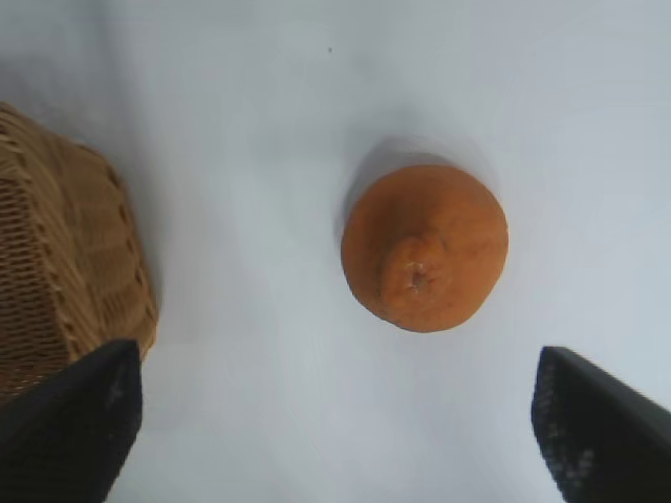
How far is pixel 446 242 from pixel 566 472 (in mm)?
137

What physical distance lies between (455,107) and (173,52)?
0.543ft

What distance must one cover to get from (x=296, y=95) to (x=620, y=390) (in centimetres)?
24.3

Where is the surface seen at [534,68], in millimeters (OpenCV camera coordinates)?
(99, -87, 274)

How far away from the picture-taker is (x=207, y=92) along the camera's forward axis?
0.32 metres

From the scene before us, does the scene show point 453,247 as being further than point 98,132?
No

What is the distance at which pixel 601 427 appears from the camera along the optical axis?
0.10 m

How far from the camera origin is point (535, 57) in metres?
0.27

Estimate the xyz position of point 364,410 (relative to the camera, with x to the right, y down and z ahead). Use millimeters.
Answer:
(15, 104, 327)

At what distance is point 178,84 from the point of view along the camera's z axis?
12.51 inches

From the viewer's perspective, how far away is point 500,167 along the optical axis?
0.933 feet

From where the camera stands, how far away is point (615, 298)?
0.28m

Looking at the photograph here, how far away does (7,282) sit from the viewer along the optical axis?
1.207 ft

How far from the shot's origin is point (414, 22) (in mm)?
283

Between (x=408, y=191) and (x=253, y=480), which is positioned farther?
(x=253, y=480)

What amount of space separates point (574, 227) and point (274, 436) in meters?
0.22

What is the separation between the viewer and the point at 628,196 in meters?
0.27

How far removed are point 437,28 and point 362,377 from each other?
0.660ft

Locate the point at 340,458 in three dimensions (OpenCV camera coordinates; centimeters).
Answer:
(0.1, 13.7, 33.7)

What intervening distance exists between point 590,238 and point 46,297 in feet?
1.11
